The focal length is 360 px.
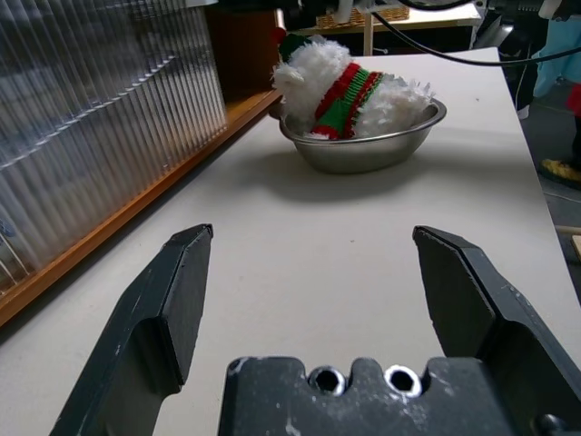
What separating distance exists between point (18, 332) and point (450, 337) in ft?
0.778

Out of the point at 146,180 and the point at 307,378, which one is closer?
the point at 307,378

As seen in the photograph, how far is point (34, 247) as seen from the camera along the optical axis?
21.3 cm

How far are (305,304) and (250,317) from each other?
32 millimetres

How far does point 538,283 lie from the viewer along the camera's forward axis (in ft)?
0.643

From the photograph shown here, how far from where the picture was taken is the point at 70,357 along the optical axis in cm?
19.2

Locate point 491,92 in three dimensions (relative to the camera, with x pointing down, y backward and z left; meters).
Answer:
(-0.157, -0.439, -0.249)

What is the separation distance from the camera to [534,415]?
0.065 meters

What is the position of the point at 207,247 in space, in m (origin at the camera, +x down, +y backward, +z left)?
(0.008, -0.101, 0.024)

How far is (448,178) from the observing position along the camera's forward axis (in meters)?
0.295

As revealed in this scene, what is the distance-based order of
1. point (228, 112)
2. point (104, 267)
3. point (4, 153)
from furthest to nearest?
1. point (228, 112)
2. point (104, 267)
3. point (4, 153)

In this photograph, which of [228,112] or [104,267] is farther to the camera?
[228,112]

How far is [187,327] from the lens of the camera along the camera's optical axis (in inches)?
3.13

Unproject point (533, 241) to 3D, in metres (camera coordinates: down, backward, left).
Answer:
(0.015, -0.224, -0.154)

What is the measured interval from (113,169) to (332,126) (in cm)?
18.6

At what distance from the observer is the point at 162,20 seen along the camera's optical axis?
278 mm

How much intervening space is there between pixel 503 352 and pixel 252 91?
1.552 ft

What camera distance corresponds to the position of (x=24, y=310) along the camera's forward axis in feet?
0.727

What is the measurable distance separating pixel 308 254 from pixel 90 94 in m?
0.178

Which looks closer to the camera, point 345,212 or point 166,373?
point 166,373

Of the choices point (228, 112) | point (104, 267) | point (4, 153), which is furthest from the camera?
point (228, 112)

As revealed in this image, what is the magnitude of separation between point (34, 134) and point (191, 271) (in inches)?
7.13

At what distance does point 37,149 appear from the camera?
0.673 feet
